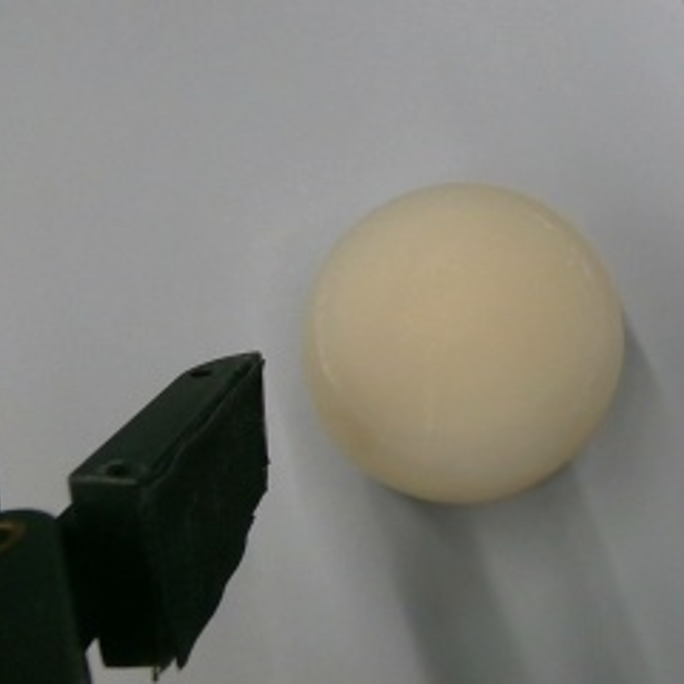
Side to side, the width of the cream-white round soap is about 6.4 centimeters.
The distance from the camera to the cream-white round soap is 12.0 centimeters.
